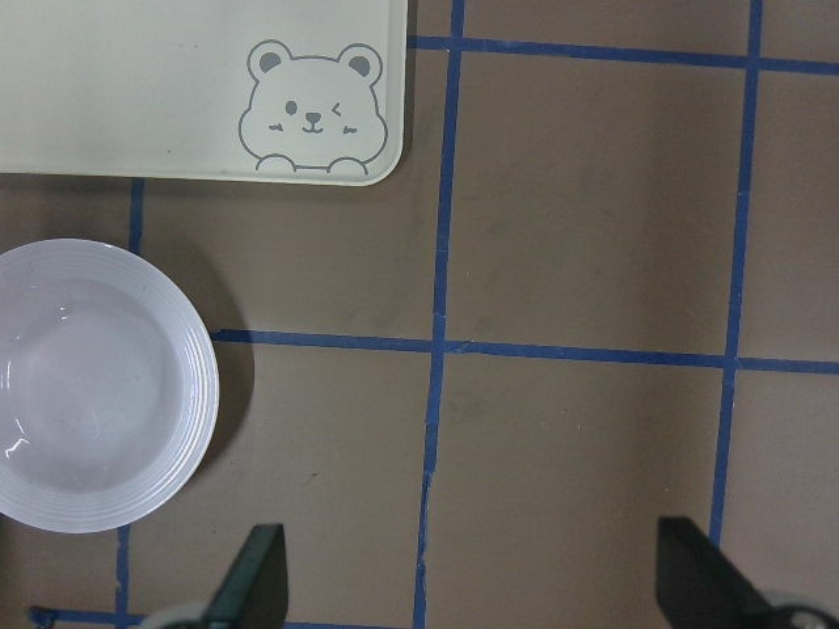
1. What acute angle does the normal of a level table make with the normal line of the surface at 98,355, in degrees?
4
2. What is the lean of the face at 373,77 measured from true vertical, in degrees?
90
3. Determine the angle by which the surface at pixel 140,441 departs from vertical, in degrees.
64
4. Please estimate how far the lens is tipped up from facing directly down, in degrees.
3
